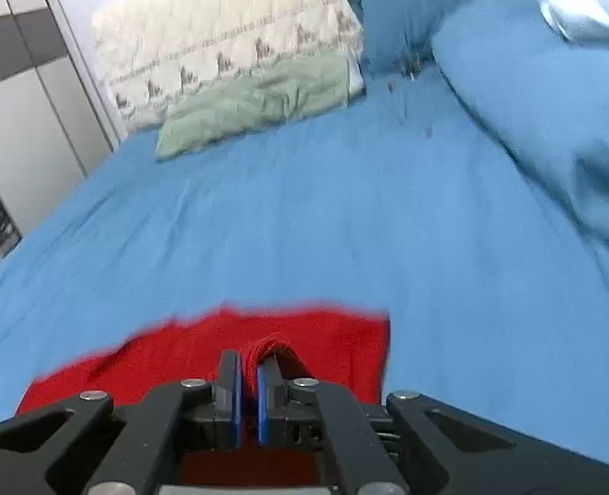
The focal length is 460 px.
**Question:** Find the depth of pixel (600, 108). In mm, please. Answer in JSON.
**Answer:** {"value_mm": 387}

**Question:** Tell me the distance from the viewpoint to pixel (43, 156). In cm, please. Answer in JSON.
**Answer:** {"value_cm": 144.4}

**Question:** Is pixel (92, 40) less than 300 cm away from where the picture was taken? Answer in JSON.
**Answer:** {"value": true}

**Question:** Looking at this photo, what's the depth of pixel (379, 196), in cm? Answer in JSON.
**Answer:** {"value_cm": 69.2}

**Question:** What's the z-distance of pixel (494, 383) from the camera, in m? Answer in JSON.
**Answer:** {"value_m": 0.345}

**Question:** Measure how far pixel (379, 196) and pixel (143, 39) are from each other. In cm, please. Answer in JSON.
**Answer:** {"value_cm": 133.9}

